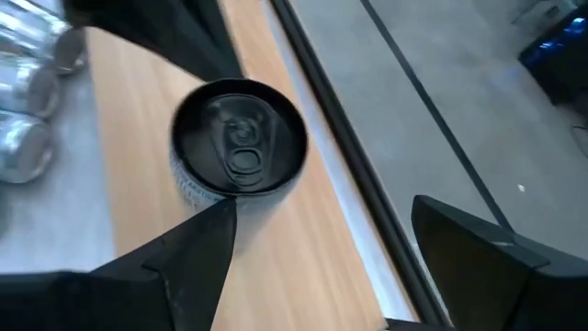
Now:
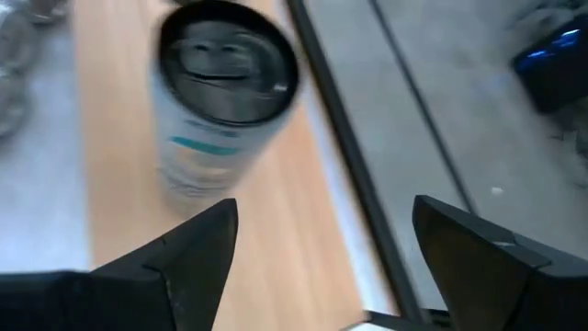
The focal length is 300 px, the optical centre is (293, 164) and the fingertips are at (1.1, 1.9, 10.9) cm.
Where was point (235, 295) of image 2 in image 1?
[257, 311]
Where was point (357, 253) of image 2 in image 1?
[374, 264]
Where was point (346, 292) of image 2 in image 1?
[365, 300]
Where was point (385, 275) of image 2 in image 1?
[402, 283]
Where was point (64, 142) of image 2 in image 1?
[90, 182]
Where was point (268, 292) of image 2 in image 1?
[288, 306]
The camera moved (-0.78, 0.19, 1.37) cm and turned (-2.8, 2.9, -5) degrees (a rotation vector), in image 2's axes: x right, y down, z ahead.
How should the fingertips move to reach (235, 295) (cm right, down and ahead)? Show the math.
Same point in image 1: (257, 311)
Lens distortion: small
With the camera's turn undone = (257, 311) rotated by (2.8, -2.9, 5) degrees = (231, 290)
Shift in y = 290 - 295 = -5 px, too small to triangulate
Depth by eye ≈ 22.3 cm
Right of the camera = (x - centre x) · depth / focal length = (235 - 293) · 22.3 / 300 = -4.3 cm
Down from the camera = (y - centre y) · depth / focal length = (295 - 164) · 22.3 / 300 = 9.7 cm
Offset = (right, down, depth) - fingertips = (-4.3, 9.7, 22.3) - (1.1, 1.9, 10.9) = (-5.4, 7.8, 11.4) cm
Between the fingers? no
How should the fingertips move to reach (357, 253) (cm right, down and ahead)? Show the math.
Same point in image 1: (374, 264)
Lens distortion: small
With the camera's turn undone = (374, 264) rotated by (2.8, -2.9, 5) degrees = (349, 253)
Shift in x = 349 - 357 = -8 px, too small to triangulate
Depth by eye ≈ 31.9 cm
Right of the camera = (x - centre x) · depth / focal length = (357 - 293) · 31.9 / 300 = 6.8 cm
Down from the camera = (y - centre y) · depth / focal length = (253 - 164) · 31.9 / 300 = 9.5 cm
Offset = (right, down, depth) - fingertips = (6.8, 9.5, 31.9) - (1.1, 1.9, 10.9) = (5.7, 7.6, 21.0) cm
Between the fingers? no
